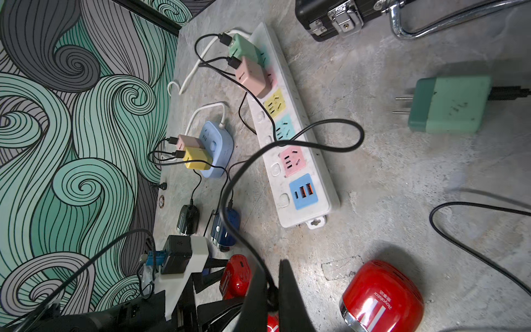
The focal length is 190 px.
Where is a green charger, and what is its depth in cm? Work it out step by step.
Location: (450, 99)
Opposite edges: (461, 76), (461, 132)
Span in pixels = 132 - 76 = 56 px
Physical span: about 4.3 cm
Depth = focal length * physical span / span in pixels = 190 * 4.3 / 56 = 14.6 cm
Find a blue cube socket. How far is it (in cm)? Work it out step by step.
Location: (301, 187)
Opposite edges: (291, 195), (314, 187)
Span in pixels = sqrt((314 - 291)^2 + (195 - 187)^2) = 24 px
Physical span: about 3.1 cm
Depth = focal length * physical span / span in pixels = 190 * 3.1 / 24 = 24.5 cm
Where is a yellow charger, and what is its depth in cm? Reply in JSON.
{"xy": [196, 153], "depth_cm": 35.8}
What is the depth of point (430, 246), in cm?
17.2
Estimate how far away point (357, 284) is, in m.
0.183
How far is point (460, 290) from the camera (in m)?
0.157
